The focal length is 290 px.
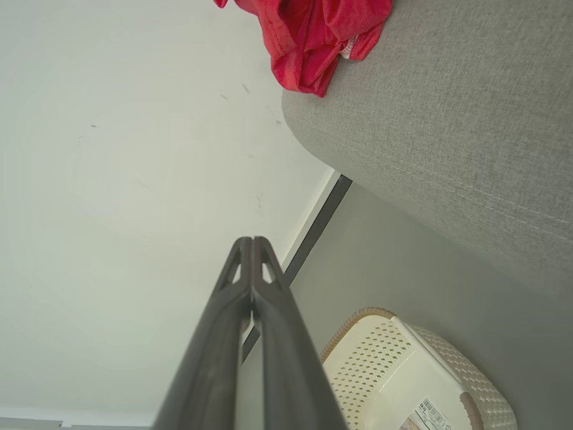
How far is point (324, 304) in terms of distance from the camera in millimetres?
719

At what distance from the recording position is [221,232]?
71.6 cm

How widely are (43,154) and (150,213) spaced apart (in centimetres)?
22.8

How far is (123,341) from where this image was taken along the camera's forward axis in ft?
2.537

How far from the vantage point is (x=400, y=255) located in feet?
1.916

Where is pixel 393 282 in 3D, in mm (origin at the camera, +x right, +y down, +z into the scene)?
(210, 135, 579)

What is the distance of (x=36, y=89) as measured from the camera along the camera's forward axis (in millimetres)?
483

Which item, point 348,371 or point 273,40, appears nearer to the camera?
point 273,40

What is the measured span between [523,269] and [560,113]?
0.314ft

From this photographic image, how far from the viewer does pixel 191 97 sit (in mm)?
567

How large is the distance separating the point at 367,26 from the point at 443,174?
0.144 meters

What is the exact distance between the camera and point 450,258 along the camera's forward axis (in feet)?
1.632

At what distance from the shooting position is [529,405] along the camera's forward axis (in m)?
0.353

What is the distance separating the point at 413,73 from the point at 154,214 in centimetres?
58.8

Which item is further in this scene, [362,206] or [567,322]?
[362,206]

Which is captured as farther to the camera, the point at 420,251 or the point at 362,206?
the point at 362,206

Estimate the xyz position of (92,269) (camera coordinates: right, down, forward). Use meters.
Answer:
(-0.474, 0.132, 0.656)

